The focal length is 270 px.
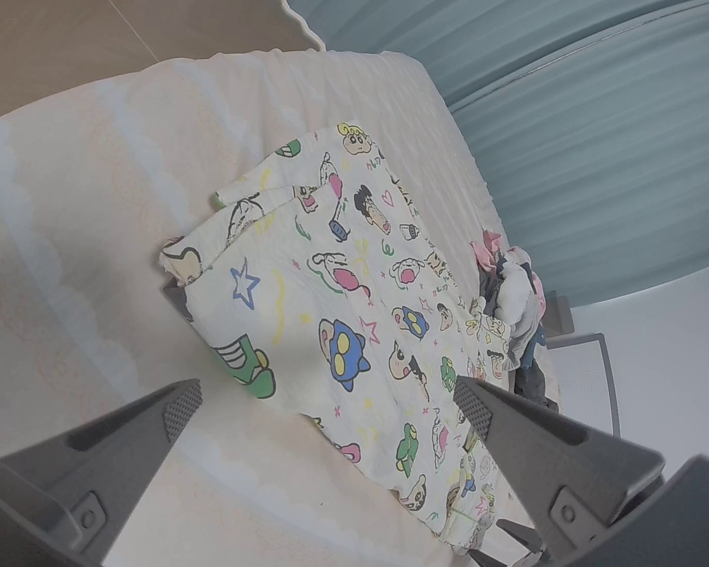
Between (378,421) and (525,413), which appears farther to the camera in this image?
(378,421)

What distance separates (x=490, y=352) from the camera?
50.1cm

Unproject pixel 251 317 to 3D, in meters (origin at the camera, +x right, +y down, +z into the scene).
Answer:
(-0.052, 0.018, 0.130)

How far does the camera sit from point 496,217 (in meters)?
1.146

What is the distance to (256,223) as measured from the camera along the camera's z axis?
0.144m

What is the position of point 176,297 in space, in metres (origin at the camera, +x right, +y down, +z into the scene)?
(-0.083, 0.008, 0.111)

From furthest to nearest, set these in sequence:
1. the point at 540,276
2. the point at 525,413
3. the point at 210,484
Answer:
1. the point at 540,276
2. the point at 210,484
3. the point at 525,413

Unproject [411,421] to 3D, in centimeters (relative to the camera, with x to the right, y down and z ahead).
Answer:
(5.5, 13.0, 24.0)

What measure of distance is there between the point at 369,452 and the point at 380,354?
0.258 ft

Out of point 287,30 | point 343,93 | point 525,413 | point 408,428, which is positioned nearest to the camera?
point 525,413

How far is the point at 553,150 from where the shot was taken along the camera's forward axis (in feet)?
3.719

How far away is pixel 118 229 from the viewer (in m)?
0.101

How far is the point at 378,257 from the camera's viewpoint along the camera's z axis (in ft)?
0.912

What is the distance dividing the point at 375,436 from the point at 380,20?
163.6 cm

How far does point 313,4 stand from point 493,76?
3.393ft

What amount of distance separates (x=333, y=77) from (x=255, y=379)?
1.278ft

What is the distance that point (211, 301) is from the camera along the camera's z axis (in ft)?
0.369

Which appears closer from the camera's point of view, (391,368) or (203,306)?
(203,306)

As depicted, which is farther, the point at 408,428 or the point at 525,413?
the point at 408,428

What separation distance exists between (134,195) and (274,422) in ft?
0.490

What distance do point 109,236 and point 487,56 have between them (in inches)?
61.37

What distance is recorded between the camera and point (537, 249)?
1.592 m

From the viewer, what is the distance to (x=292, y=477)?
0.144 metres
